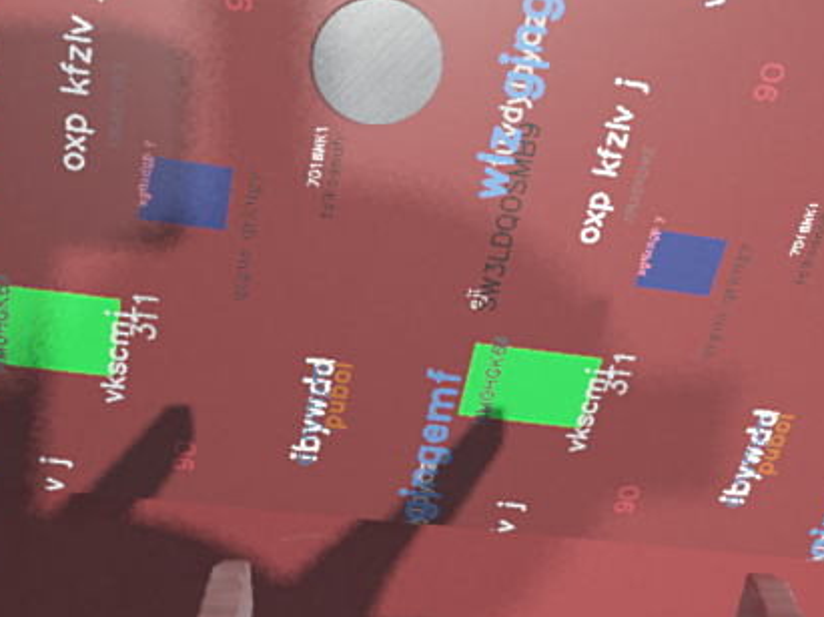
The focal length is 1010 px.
- the coin forward offset from fingertips along the gripper's pointing direction: 6.8 centimetres
- the book forward offset from fingertips along the gripper's pointing direction: 6.9 centimetres
- the spot at x=351, y=1 forward offset from fingertips along the gripper's pointing direction: 6.9 centimetres
